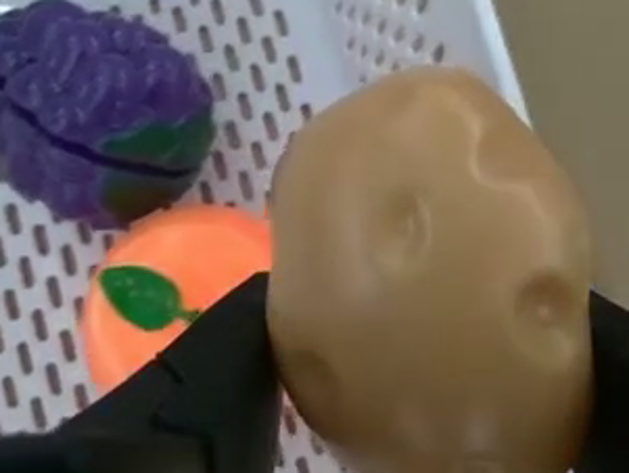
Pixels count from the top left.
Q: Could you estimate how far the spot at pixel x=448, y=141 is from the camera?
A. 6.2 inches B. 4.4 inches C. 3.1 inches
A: C
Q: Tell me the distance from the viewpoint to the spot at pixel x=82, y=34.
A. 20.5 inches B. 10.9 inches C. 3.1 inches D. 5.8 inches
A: D
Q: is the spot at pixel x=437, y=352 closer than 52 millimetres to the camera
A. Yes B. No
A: B
